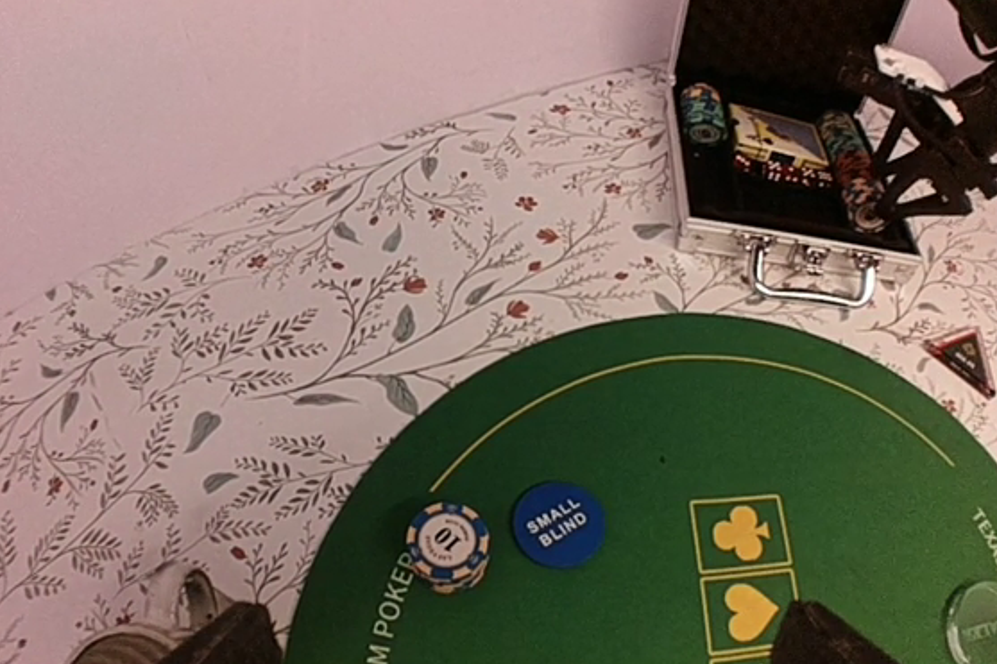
1. Tell me the distance from the viewpoint to the blue disc near (559, 518). Use millimetres.
314 millimetres.
2. Can the hand, opened 30 millimetres, get around the blue disc near (559, 518)? (Y/N)
N.
